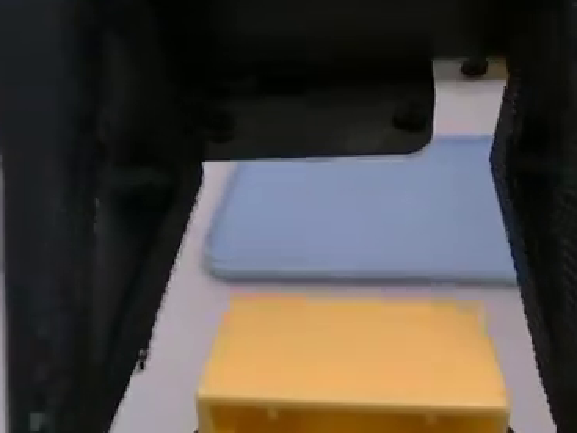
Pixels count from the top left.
In the real scene, point [30, 414] and point [394, 201] are separated by 22.5 inches, point to point.
Of point [65, 234] and point [254, 19], the one with the larger depth is point [254, 19].
A straight line from point [500, 40] to point [540, 52] would be 1.0 inches long.
The distance separating point [65, 234] and point [162, 350] is roughly 16.4 inches.
From the viewpoint of this photo, point [162, 350] is 18.5 inches away.
Of point [540, 52] and point [30, 414], the one sitting further away is point [540, 52].
